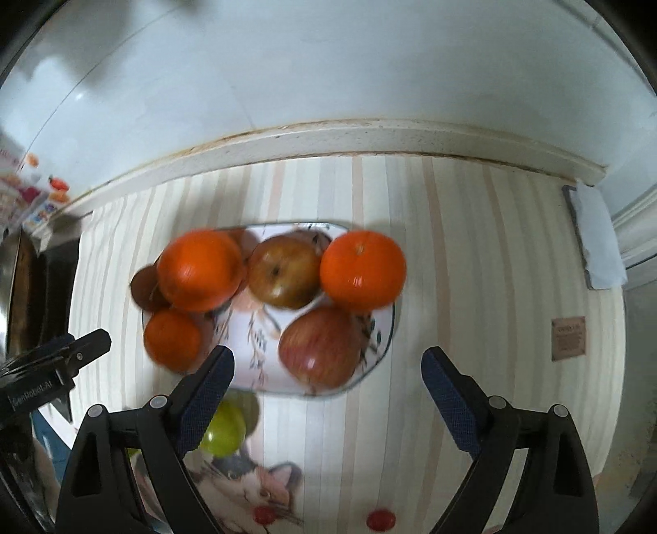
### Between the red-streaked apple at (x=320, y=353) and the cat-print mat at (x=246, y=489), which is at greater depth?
the cat-print mat

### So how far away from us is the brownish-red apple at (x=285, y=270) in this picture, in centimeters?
approximately 18.6 cm

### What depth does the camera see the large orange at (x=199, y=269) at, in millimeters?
approximately 187 mm

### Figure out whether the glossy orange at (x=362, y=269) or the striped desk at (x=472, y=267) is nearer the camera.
the glossy orange

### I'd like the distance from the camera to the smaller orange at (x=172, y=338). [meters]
approximately 0.198 m

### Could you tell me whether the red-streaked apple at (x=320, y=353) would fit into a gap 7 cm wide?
yes

